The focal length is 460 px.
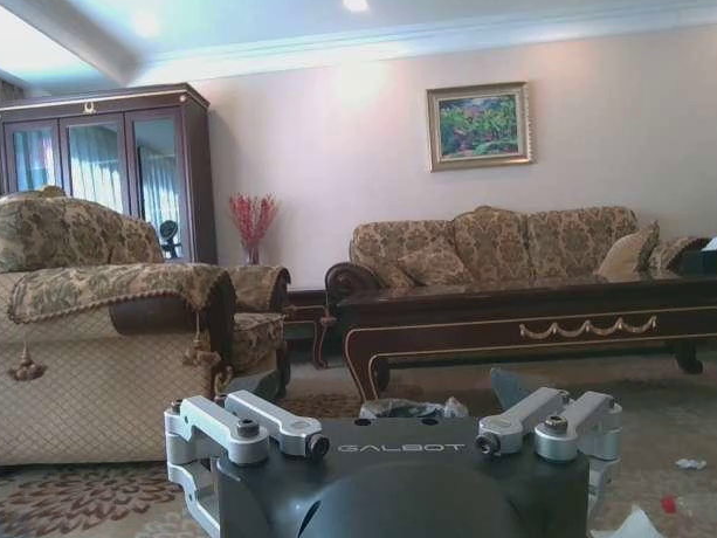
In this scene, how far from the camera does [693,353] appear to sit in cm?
215.6

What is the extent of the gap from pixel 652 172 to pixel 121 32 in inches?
161.90

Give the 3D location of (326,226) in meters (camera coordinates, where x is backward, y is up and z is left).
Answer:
(-3.674, 0.337, 0.248)

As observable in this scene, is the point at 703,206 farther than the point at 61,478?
Yes

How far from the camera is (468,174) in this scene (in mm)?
3587

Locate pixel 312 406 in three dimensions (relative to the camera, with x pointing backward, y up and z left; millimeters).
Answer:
(-2074, -621, 205)

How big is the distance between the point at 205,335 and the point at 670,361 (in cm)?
236.4

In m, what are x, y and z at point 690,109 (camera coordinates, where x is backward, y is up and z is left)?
(-3.440, 1.208, -2.513)

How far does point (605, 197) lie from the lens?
349.2 centimetres

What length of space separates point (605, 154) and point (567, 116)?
16.19 inches

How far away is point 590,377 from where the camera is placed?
221.1 centimetres

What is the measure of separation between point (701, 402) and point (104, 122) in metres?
3.932

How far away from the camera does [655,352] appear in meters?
2.529

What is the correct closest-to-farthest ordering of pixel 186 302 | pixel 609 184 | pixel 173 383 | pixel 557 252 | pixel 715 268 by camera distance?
pixel 186 302 < pixel 173 383 < pixel 715 268 < pixel 557 252 < pixel 609 184

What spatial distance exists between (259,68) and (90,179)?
155.9 centimetres

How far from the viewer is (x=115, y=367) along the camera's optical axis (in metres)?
1.468

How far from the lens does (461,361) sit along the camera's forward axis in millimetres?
2616

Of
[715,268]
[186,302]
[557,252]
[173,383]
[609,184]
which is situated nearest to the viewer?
[186,302]

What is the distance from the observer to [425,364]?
8.601ft

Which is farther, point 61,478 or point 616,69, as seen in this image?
point 616,69

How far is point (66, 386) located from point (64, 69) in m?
3.028

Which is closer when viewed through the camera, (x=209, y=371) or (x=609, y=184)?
(x=209, y=371)

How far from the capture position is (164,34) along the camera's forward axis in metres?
3.475
